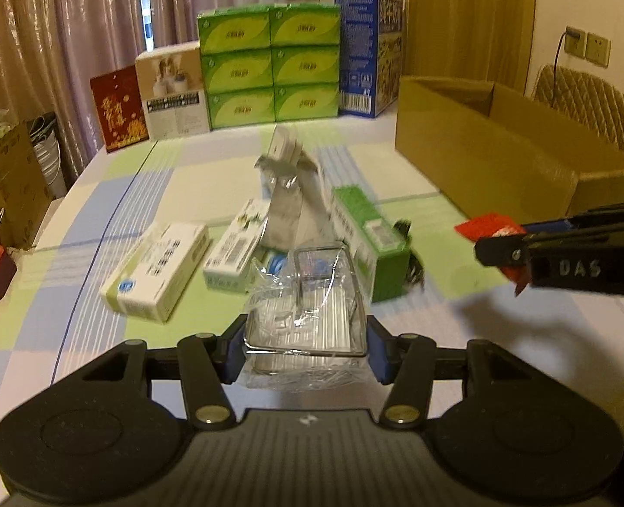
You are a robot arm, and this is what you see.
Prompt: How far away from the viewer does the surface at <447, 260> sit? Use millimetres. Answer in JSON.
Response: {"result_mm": 321}

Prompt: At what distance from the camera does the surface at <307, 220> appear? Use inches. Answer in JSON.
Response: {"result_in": 12}

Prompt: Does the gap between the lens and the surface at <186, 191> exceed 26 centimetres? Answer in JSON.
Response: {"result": true}

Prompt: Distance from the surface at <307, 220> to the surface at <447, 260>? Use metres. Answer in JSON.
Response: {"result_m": 0.15}

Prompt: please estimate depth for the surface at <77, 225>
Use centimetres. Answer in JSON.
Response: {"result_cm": 38}

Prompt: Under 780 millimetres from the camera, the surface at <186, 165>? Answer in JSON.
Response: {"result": true}

